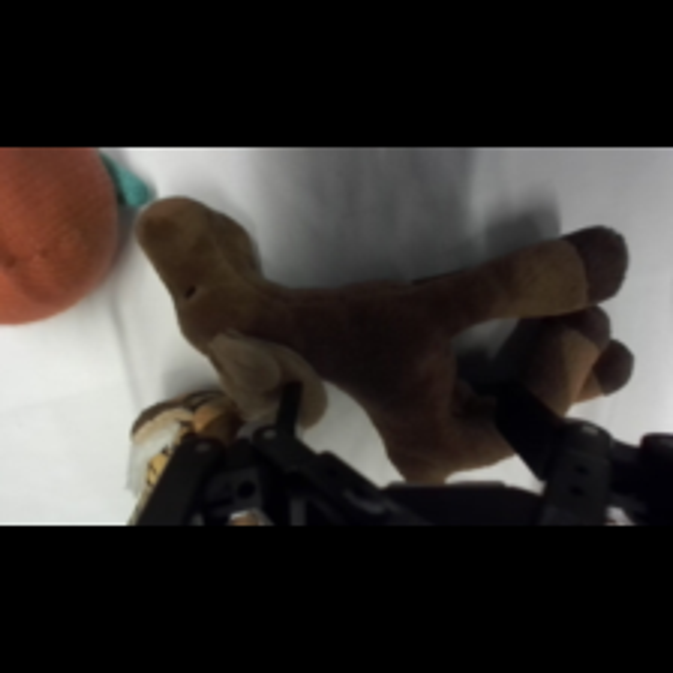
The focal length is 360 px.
(1) Tell me whether the spot at pixel (148,247) is closer to the camera than the spot at pixel (28,476). Return JSON.
Solution: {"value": true}
(2) Is the spot at pixel (425,431) in excess of 30 centimeters from the lens? Return JSON.
Solution: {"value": false}
(3) Guess how far the spot at pixel (581,304) is from the lens. [centimeters] A rough figure will do. Return JSON.
Solution: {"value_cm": 15}
(4) how far between the spot at pixel (581,304) and the spot at pixel (404,232)
[centimeters] A rough figure will do. Return JSON.
Solution: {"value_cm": 9}
